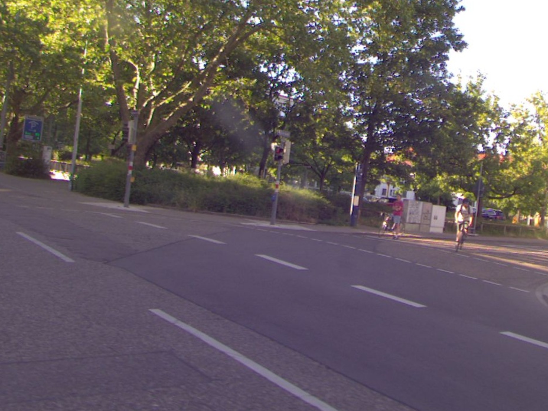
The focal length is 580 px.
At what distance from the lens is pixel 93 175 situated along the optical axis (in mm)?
26730

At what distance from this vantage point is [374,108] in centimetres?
2813

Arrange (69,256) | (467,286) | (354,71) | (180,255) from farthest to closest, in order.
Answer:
(354,71) > (467,286) > (180,255) > (69,256)

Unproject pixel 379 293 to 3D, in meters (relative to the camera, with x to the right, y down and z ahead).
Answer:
(1.74, 1.38, 9.38)

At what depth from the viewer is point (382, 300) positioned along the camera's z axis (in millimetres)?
8722

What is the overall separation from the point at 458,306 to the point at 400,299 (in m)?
1.01

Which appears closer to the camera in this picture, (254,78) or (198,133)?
(254,78)

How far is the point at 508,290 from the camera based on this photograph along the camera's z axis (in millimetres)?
11614

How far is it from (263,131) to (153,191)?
500 inches

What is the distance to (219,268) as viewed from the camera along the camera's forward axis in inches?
390

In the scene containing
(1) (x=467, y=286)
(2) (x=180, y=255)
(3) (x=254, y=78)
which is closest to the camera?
(2) (x=180, y=255)

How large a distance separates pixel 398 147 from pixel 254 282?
973 inches

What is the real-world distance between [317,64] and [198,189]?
7.23m

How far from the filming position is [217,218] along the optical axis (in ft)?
75.0

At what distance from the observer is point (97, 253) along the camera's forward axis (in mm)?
10080

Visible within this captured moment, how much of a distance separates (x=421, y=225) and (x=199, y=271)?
21038mm

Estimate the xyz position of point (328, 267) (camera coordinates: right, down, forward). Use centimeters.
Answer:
(112, 121, 1188)

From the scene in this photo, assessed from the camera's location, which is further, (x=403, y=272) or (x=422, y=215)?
(x=422, y=215)

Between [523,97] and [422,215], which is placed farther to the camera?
[523,97]

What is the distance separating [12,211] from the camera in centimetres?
1593

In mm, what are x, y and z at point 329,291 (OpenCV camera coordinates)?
(870, 1272, 8986)

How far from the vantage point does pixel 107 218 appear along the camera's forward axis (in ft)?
57.4

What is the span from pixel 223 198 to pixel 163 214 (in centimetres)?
251
